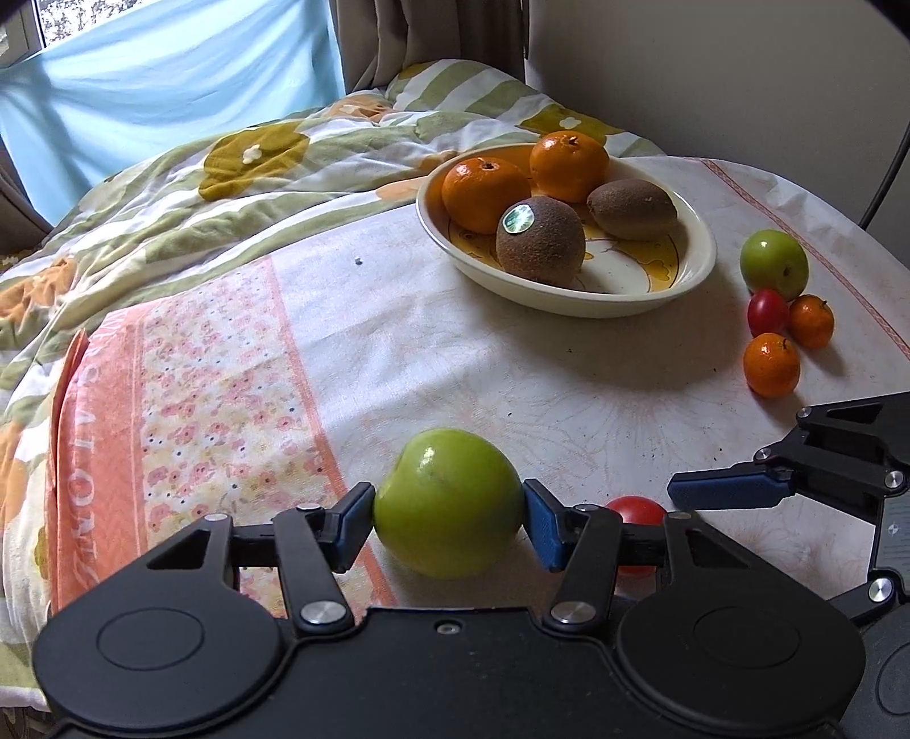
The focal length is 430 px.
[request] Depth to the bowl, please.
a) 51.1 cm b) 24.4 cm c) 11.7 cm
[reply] b
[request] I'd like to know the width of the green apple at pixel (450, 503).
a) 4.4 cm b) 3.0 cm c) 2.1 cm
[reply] a
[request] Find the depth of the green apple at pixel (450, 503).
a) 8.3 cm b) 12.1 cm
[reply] b
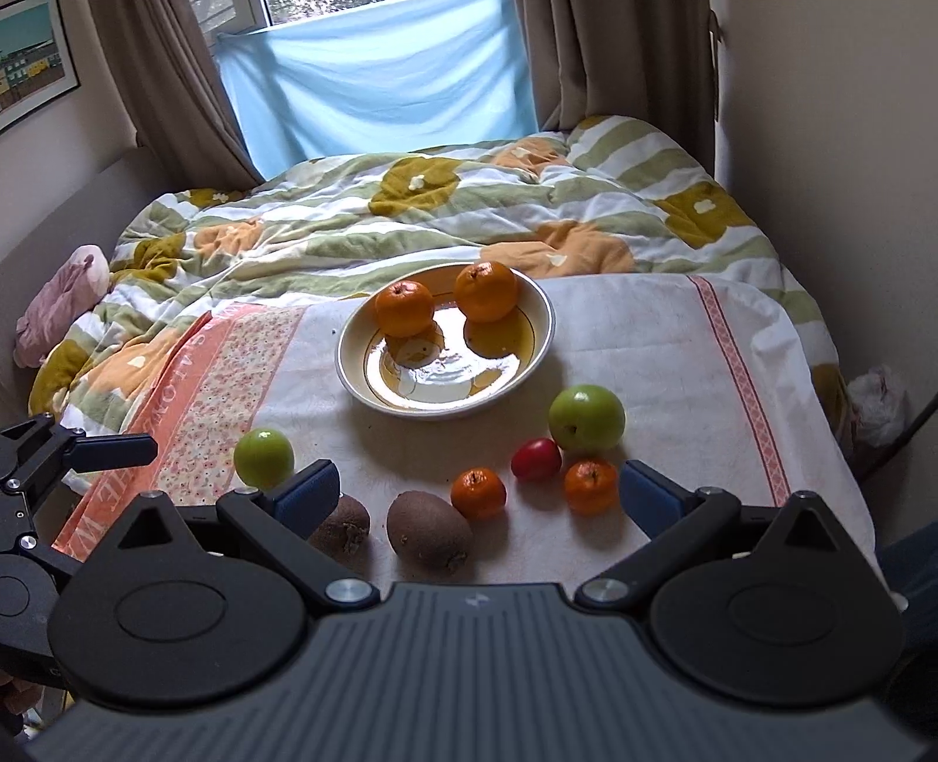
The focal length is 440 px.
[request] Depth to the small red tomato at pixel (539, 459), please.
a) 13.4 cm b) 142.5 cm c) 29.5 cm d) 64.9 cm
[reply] c
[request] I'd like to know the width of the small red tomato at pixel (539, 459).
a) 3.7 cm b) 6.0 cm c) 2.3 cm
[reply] a
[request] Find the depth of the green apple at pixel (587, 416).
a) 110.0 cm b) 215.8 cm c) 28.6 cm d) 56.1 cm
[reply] c
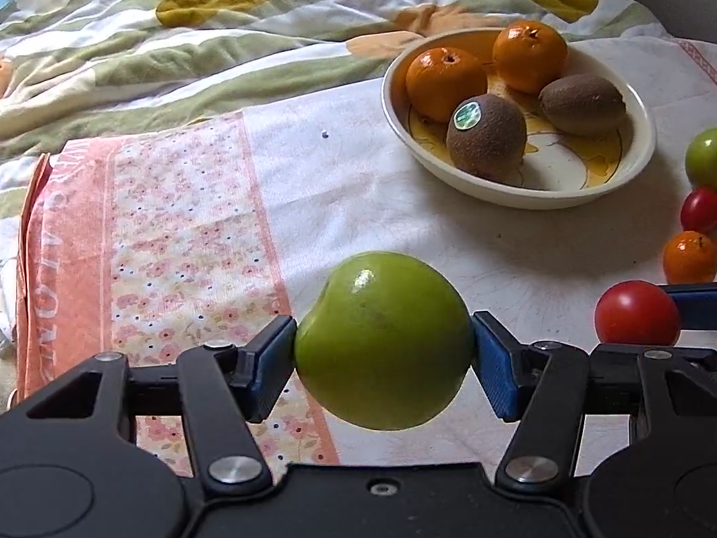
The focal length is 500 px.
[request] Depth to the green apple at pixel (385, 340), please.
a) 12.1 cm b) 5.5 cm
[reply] a
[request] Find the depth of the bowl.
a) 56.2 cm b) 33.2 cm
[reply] b
